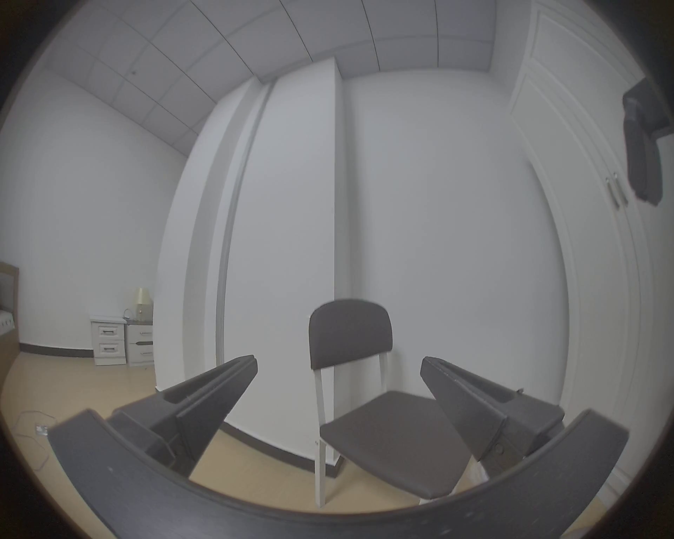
Camera-to-surface at (x=378, y=172) range? Answer: 1.017 metres.
What's the depth of the surface at (x=387, y=272) in this frame? Answer: 0.906 metres.
Give an estimate of the distance between the surface at (x=362, y=170) and the surface at (x=387, y=272). Answer: 0.669 metres.
I want to know how far the surface at (x=230, y=142) is from the camera. Answer: 1.036 metres.
